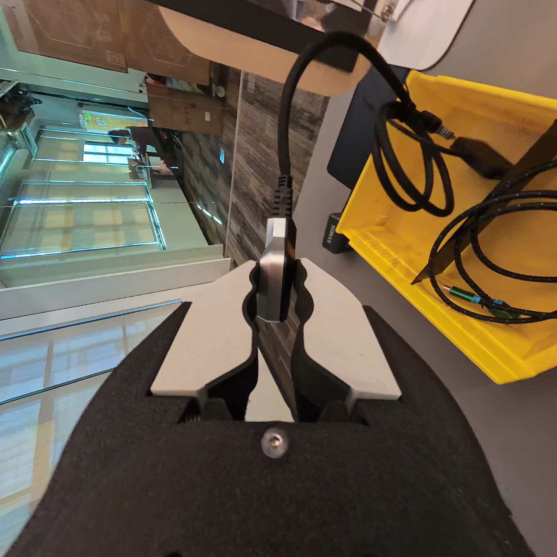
| depth excess of point (21, 458) over point (397, 234) | 1462 mm |
| point (536, 89) observed depth | 251 mm |
| point (292, 37) depth value | 252 mm |
| point (294, 169) depth value | 1772 mm |
| depth to point (425, 70) | 333 mm |
| point (96, 80) z-depth | 4369 mm |
